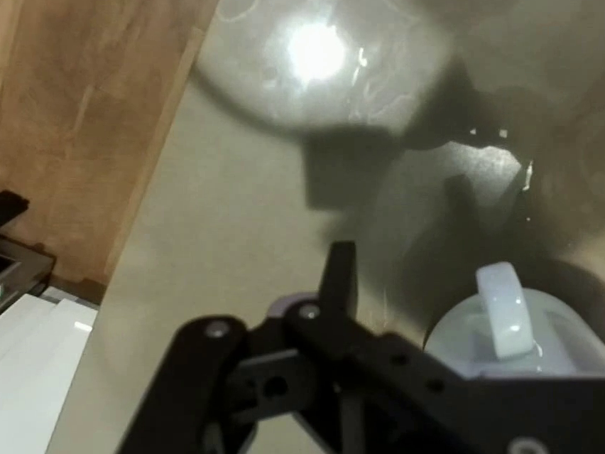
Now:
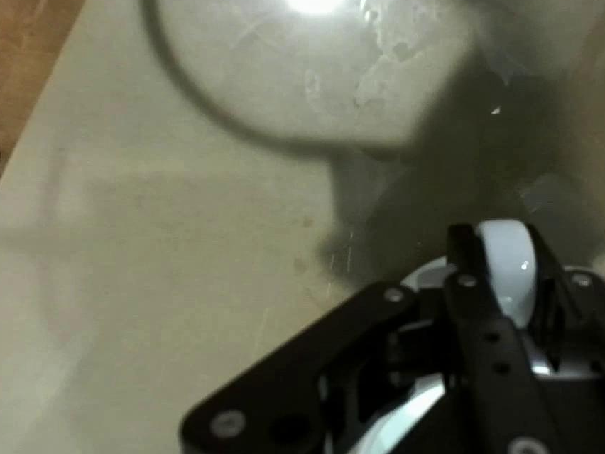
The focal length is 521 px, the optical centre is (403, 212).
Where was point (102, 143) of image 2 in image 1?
[164, 300]
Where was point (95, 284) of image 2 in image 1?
hidden
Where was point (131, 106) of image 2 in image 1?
[183, 270]
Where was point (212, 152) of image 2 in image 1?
[249, 294]
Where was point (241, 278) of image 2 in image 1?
hidden
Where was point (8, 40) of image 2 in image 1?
[54, 155]
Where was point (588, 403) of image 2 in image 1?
on the gripper
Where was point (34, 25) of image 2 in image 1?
[74, 138]
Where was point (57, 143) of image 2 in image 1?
[131, 305]
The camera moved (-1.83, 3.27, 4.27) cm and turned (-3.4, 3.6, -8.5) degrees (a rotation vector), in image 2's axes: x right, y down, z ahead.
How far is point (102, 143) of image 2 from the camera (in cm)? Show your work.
Same point in image 1: (164, 300)
Lens distortion: small
Without the rotation = (164, 300) rotated by (3.4, -3.6, 8.5) degrees = (116, 231)
Disparity in y = 231 - 143 = 88 px
Pixels from centre = 231 - 212 = 19 px
Depth = (focal length * move down - pixels from centre * move ahead) / disparity = (521 * 3.27 - 19 * 4.27) / 88 = (1703.67 - 81.13) / 88 = 1622.54 / 88 = 18.4 cm
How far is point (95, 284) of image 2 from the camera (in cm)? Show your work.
Same point in image 1: hidden, so can't triangulate
Estimated depth ~ 20.9 cm
